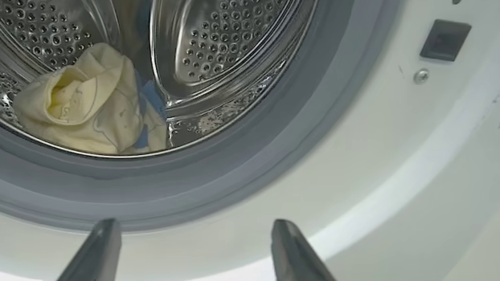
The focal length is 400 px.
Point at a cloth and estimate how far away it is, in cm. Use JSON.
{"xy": [84, 109], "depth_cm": 31.5}
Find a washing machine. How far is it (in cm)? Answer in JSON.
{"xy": [366, 35], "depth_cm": 21.5}
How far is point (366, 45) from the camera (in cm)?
21.9
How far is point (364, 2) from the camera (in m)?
0.206
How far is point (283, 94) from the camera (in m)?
0.263
